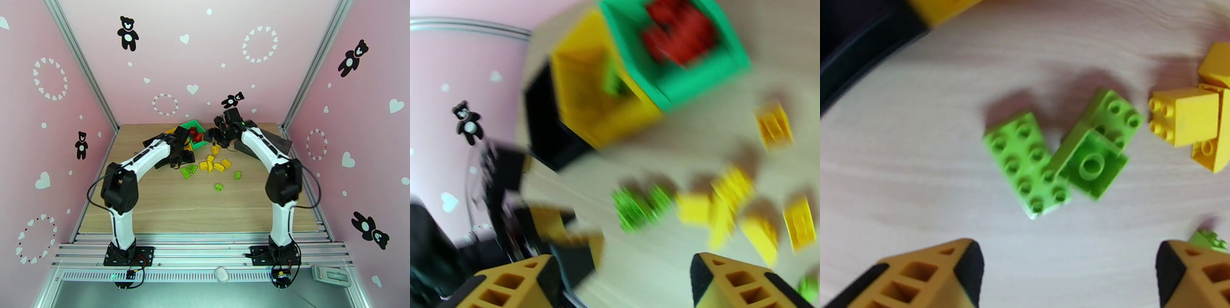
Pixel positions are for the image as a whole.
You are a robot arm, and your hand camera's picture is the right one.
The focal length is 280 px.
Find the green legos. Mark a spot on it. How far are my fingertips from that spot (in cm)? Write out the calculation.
Where the fingertips would meet: pixel (1073, 254), depth ~ 9.0 cm
Green legos: pixel (1028, 167), depth ~ 16.3 cm
Forward = object depth - fingertip depth = 16.3 - 9.0 = 7.3 cm
Right of the fingertips ~ -2.5 cm
Down from the fingertips ~ -1.9 cm
Straight-line distance = sqrt(forward**2 + right**2 + down**2) = sqrt(7.3**2 + (-2.5)**2 + (-1.9)**2) = 7.9 cm
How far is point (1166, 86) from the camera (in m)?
0.19
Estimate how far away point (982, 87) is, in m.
0.17
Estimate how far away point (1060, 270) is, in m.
0.21
